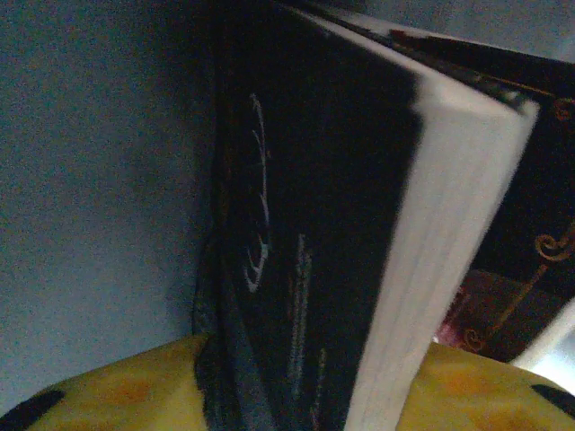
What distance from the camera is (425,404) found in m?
0.061

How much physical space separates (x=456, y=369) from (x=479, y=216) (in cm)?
3.8

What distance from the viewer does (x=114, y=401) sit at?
62 mm

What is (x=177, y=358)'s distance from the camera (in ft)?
0.247

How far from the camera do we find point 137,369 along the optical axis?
71mm

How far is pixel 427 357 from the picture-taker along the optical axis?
7.3cm

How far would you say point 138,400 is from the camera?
6.1 centimetres

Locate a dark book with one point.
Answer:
(323, 224)

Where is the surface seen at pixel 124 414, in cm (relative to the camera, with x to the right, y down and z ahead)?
(-2.7, 3.3, 5.7)

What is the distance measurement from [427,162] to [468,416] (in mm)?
43

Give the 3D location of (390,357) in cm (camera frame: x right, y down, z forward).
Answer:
(1.6, 2.3, 5.7)

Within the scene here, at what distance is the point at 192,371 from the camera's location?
7.4 centimetres

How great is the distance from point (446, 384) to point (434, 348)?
0.52 inches

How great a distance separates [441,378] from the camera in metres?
0.067

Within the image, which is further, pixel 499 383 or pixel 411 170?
pixel 499 383

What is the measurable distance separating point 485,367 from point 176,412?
61mm
